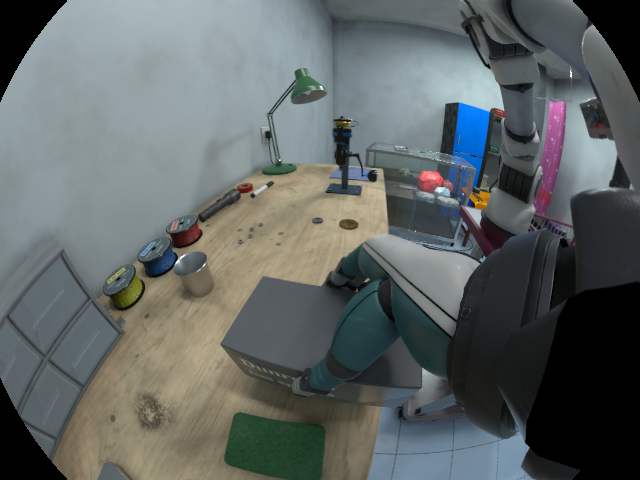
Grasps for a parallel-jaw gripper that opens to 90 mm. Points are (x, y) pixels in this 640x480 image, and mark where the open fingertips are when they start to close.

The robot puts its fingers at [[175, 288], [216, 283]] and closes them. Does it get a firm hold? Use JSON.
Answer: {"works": true}

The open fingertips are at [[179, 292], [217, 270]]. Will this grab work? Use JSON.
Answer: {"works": true}

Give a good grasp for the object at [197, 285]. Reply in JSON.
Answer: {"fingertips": [[182, 294], [218, 273]]}

